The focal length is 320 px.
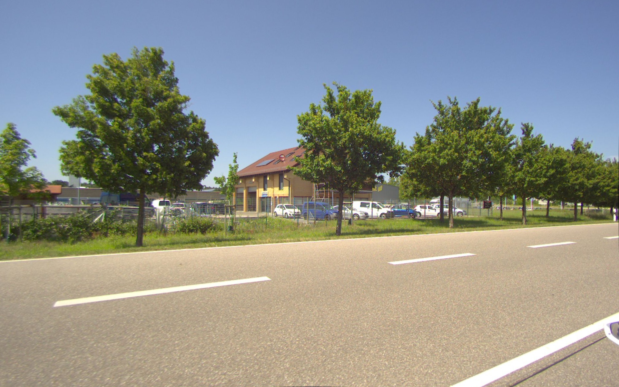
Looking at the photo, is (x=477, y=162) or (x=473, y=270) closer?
(x=473, y=270)

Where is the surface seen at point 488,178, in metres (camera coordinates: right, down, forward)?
(11.96, -1.13, 21.46)

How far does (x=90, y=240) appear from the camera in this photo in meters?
15.0

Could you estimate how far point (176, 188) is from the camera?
12.7 m

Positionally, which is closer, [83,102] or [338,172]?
[83,102]

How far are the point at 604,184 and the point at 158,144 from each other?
38035mm

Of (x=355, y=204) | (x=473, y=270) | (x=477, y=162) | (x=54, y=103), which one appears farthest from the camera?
(x=355, y=204)

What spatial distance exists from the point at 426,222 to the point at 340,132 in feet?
42.2

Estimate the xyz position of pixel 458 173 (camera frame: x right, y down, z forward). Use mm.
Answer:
(10776, -1549, 23350)

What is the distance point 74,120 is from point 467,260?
42.2 feet

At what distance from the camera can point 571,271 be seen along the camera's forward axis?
258 inches

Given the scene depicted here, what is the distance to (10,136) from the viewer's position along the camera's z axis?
14.7 m

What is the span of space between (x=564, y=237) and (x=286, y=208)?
24.8m

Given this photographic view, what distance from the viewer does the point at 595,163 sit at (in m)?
30.9

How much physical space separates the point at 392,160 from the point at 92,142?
13.0 meters

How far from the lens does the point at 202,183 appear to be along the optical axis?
42.8 ft

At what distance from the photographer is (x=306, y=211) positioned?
27717mm

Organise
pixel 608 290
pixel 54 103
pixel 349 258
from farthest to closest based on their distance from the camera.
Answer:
1. pixel 54 103
2. pixel 349 258
3. pixel 608 290

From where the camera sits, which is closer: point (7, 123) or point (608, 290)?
point (608, 290)

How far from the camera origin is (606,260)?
25.2ft

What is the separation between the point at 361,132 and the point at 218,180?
931cm

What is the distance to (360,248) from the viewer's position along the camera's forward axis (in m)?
8.92

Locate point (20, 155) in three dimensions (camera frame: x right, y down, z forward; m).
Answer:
(-13.37, -1.80, 14.58)
